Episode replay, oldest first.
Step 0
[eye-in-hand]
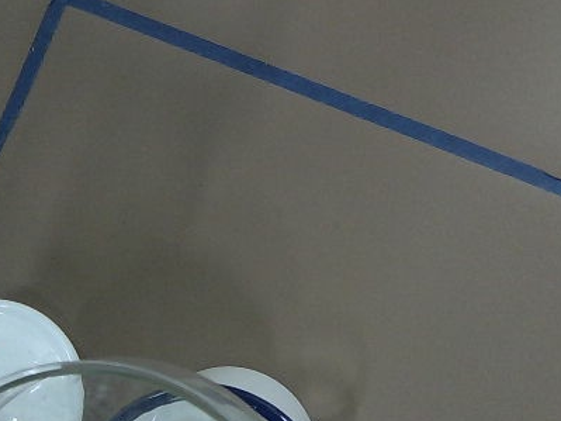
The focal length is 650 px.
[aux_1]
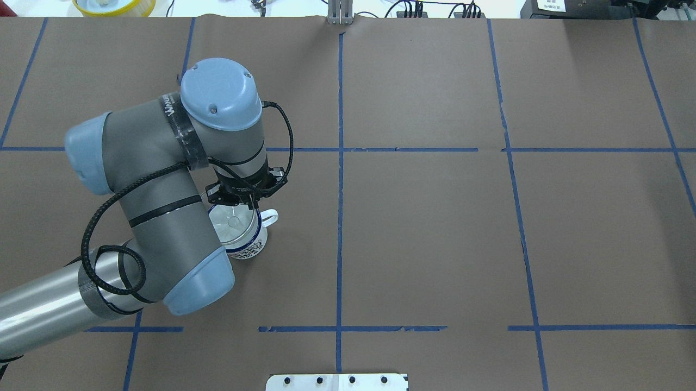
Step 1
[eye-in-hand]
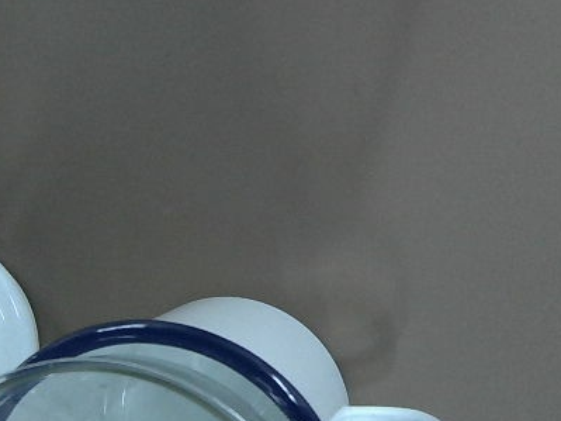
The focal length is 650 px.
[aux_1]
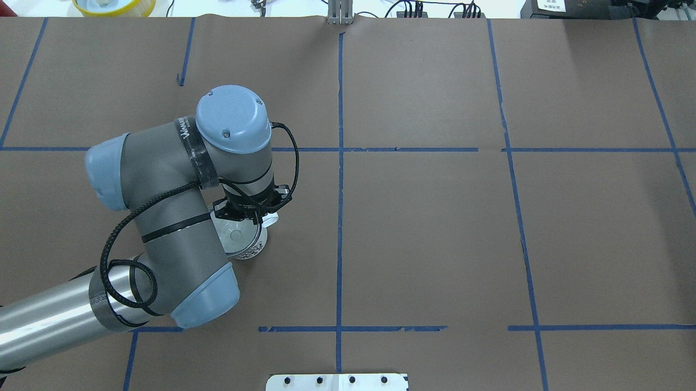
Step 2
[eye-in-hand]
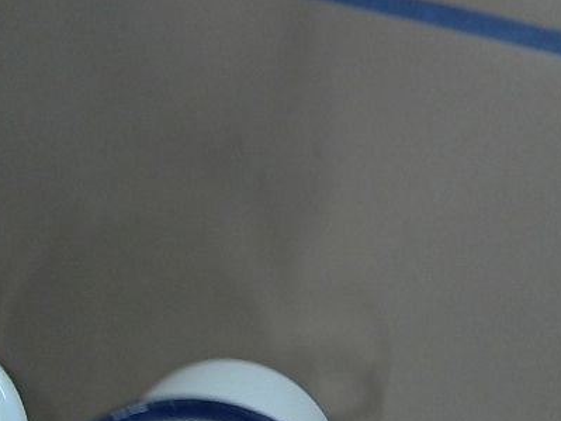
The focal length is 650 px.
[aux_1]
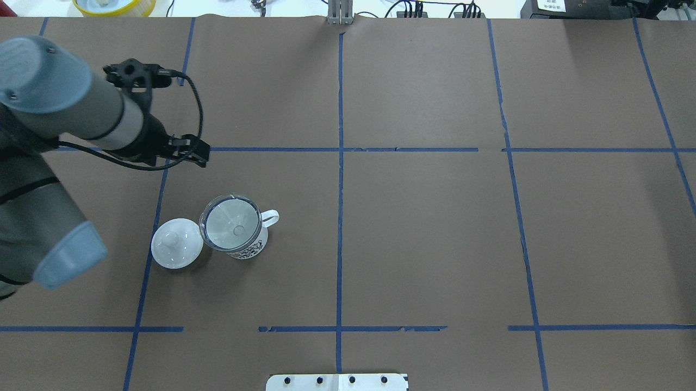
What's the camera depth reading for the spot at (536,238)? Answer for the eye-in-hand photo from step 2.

Its depth is about 31.1 centimetres.

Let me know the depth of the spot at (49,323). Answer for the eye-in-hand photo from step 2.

I'd estimate 30.2 centimetres.

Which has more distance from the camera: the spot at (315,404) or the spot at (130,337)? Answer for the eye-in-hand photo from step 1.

The spot at (315,404).

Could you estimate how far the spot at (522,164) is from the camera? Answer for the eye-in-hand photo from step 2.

Depth: 31.4 centimetres.

